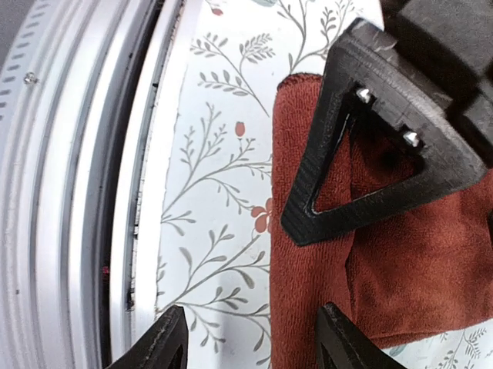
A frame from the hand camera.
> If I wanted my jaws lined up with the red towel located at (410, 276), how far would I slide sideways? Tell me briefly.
It's 91 mm right.
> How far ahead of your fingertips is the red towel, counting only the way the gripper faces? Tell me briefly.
Close to 26 mm.
